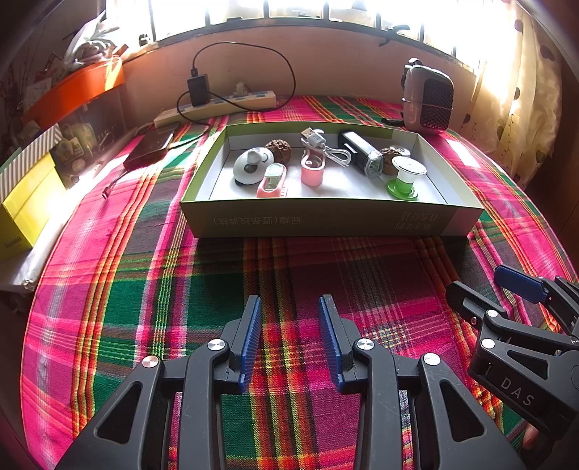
how far away is pixel (129, 300) from the camera in this shot
Use meters. 0.128
I need the depth offset of pixel (200, 324) relative to pixel (257, 429), please. Use meters. 0.038
From pixel (162, 163), how far is pixel (268, 414) in meters? 0.297
Camera-to-pixel (329, 91) range in meters? 0.461
